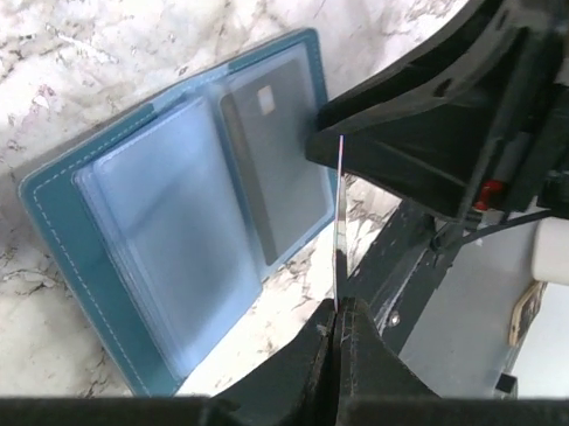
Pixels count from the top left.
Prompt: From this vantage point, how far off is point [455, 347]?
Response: Approximately 0.543 metres

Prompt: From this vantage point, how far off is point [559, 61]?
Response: Approximately 0.158 metres

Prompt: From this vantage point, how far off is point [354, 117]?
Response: Approximately 0.226 metres

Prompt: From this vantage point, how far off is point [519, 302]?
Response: Approximately 0.743 metres

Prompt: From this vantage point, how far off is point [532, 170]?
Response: Approximately 0.186 metres

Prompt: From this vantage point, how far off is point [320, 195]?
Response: Approximately 0.271 metres

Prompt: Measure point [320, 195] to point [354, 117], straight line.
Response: Approximately 0.058 metres

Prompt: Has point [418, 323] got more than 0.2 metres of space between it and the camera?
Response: Yep

